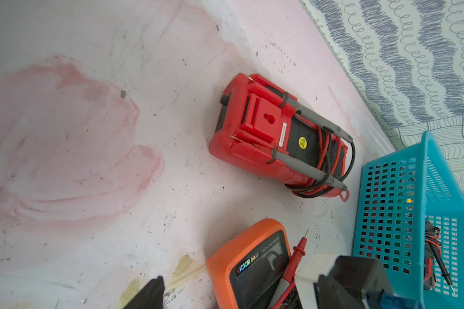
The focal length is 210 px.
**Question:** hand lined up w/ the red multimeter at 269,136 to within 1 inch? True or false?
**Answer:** False

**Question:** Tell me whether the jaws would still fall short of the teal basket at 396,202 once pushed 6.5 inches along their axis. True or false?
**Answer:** True

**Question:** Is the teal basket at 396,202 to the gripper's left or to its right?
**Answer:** Confirmed: right.

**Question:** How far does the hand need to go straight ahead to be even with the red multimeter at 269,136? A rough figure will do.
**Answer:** Looks like 5 inches.

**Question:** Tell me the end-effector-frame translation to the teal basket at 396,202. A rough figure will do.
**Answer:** Go 10 inches right, 4 inches down and 8 inches forward.

